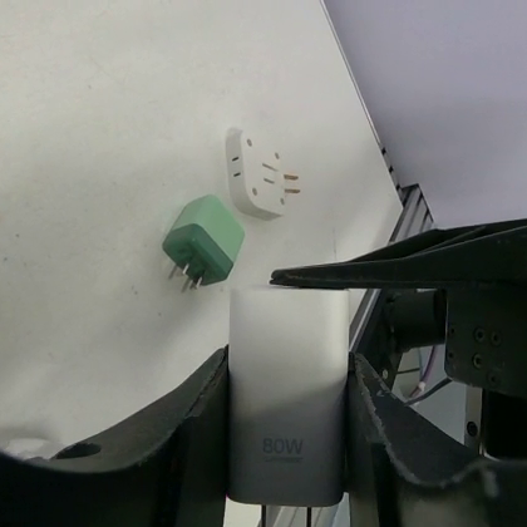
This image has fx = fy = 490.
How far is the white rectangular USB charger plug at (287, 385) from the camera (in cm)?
12.3
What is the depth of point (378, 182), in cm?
63.8
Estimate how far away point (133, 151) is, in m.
0.30
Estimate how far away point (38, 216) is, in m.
0.24
